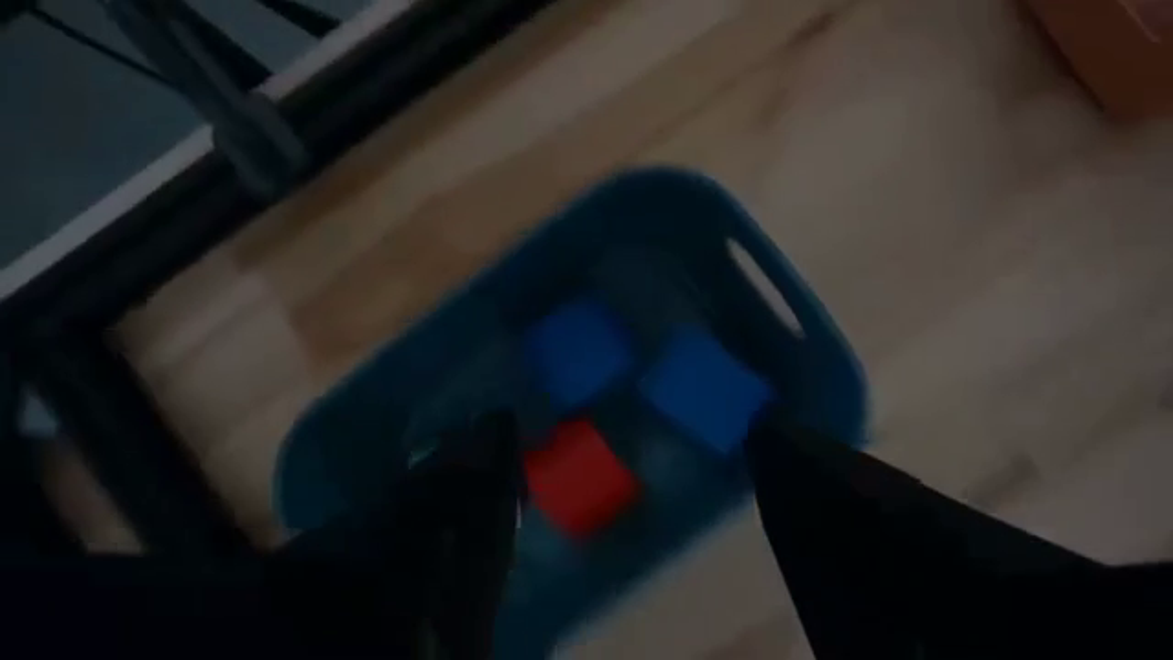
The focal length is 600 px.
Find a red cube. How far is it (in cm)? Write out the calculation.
Position in the image: (583, 488)
Edge pixels: (548, 444), (609, 520)
Size in the image = sqrt((609 - 548)^2 + (520 - 444)^2) = 97 px
True size ≈ 3.2 cm
Distance from the camera = focal length * true size / size in the image = 600 * 3.2 / 97 = 19.8 cm
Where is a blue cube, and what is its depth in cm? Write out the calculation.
Position in the image: (702, 387)
Edge pixels: (680, 424), (732, 356)
Size in the image = sqrt((732 - 680)^2 + (424 - 356)^2) = 86 px
True size ≈ 2.8 cm
Distance from the camera = focal length * true size / size in the image = 600 * 2.8 / 86 = 19.5 cm
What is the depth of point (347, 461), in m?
0.190
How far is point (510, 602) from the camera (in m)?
0.210
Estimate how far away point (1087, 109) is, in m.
0.217
